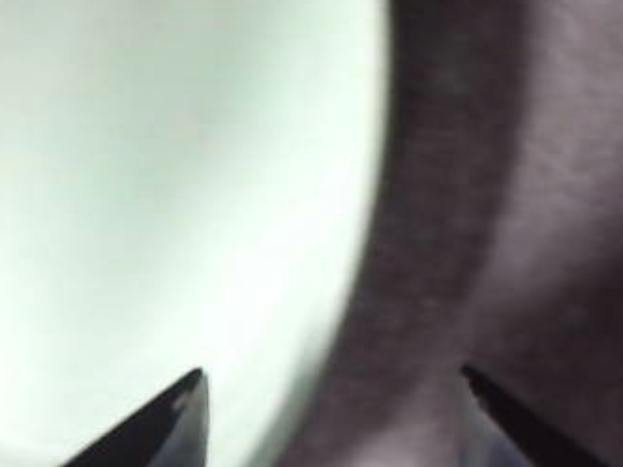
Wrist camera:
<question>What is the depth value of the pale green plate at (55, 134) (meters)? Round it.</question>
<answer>Close to 0.21 m.</answer>
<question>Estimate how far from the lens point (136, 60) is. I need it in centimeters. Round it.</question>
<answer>19 cm.</answer>
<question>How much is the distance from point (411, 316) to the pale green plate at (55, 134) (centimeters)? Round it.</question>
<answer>roughly 11 cm</answer>
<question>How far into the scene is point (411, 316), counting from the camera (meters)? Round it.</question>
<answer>0.15 m from the camera.</answer>
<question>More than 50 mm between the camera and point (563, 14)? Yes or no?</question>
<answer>Yes.</answer>
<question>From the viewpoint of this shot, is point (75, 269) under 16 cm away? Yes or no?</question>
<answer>No.</answer>
